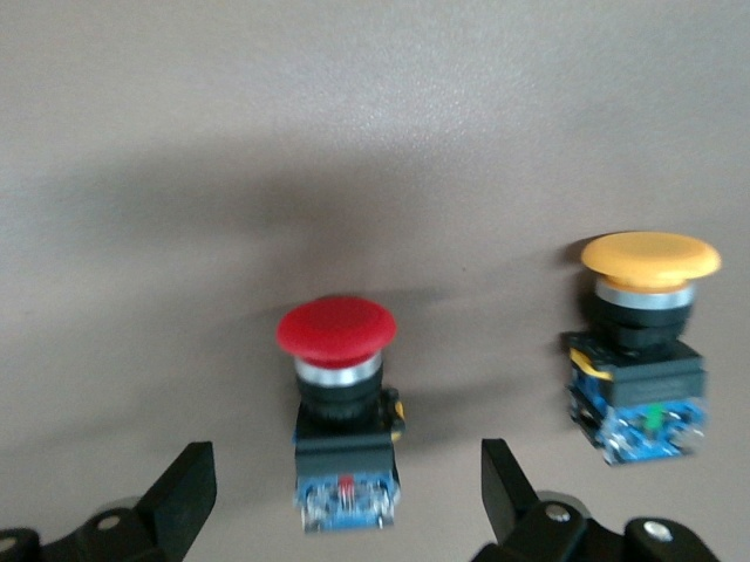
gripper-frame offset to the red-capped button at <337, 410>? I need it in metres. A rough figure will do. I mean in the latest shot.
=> left 0.00 meters, then up 0.02 meters, then back 0.01 meters
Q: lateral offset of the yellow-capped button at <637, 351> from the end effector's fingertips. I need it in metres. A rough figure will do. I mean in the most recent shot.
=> right 0.10 meters
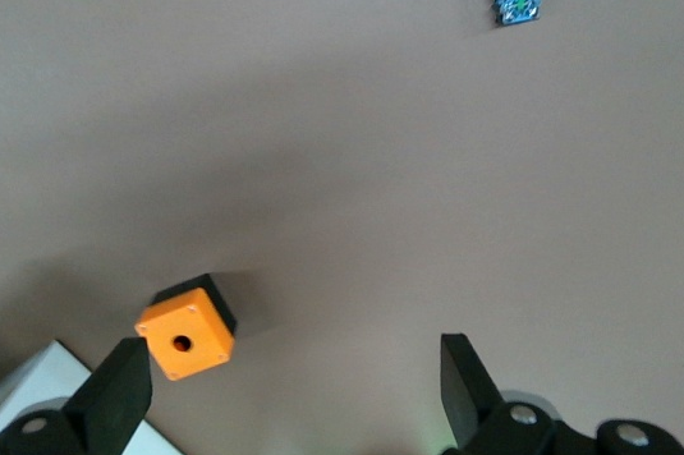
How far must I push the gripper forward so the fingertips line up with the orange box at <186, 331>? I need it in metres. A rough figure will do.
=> 0.34 meters
